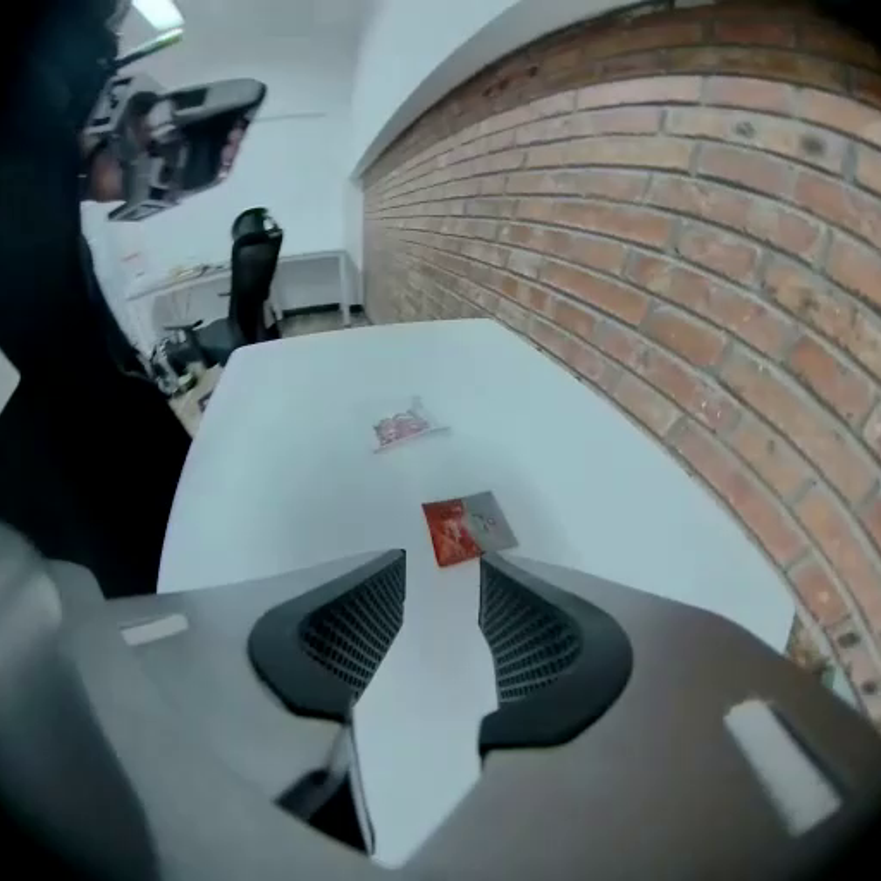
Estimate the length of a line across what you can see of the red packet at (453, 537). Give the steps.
Real size: about 5.2 cm
Opposite edges: (444, 501), (460, 561)
Size in the image = sqrt((460 - 444)^2 + (561 - 501)^2) = 62 px
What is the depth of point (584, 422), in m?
0.33
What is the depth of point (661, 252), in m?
0.24
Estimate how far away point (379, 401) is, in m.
0.32
